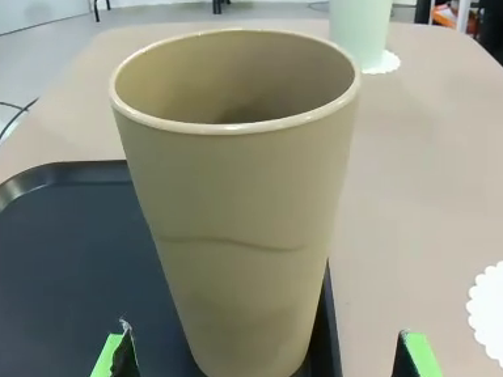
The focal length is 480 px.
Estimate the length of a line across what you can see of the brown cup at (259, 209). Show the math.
Actual size ≈ 6.9 cm
Edge pixels: (136, 191), (333, 221)
Size in pixels = √((333 - 136)² + (221 - 191)²) = 199 px
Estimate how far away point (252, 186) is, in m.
0.136
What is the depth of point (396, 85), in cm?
50.9
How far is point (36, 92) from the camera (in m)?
2.535
